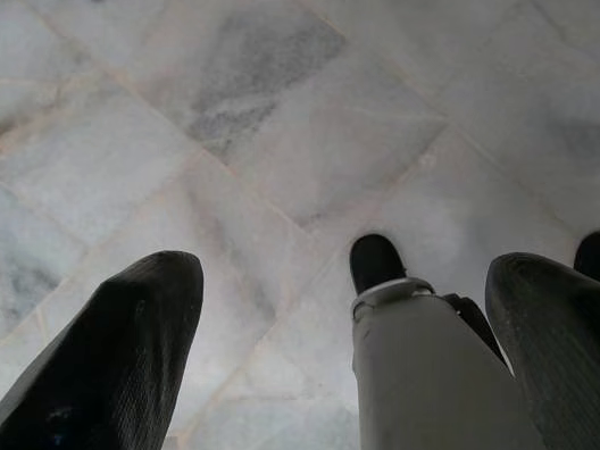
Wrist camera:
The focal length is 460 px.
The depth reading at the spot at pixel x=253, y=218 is 0.684 meters.
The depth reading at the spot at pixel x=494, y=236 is 0.640 meters.
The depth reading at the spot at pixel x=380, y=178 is 0.661 meters.
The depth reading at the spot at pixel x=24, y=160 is 0.734 meters.
